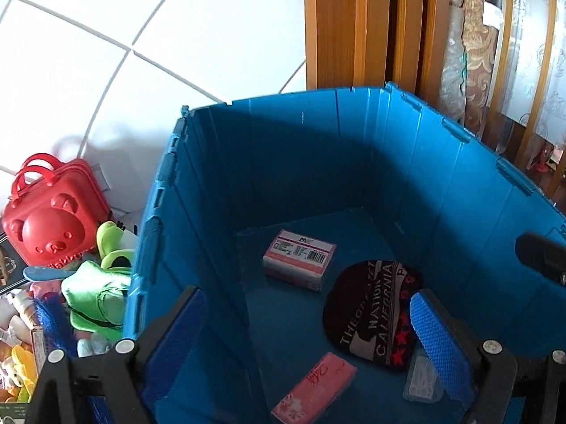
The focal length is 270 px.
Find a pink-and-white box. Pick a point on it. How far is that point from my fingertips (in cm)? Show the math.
Where the fingertips would meet: at (306, 286), depth ≈ 13.1 cm
Pink-and-white box: at (299, 259), depth ≈ 48.1 cm
Forward = object depth − fingertip depth = 48.1 − 13.1 = 35.0 cm
Right of the fingertips ≈ -1.2 cm
Down from the fingertips ≈ 4.5 cm
Distance = √(forward² + right² + down²) = √(35.0² + (-1.2)² + 4.5²) = 35.3 cm
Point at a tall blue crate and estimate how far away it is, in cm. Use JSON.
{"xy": [463, 190], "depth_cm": 33.6}
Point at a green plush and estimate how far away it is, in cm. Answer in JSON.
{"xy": [98, 292], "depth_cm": 34.7}
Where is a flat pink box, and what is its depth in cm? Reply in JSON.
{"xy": [314, 392], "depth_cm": 28.1}
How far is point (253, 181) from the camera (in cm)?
53.5
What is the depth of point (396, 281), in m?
0.455
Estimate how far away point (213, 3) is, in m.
0.474
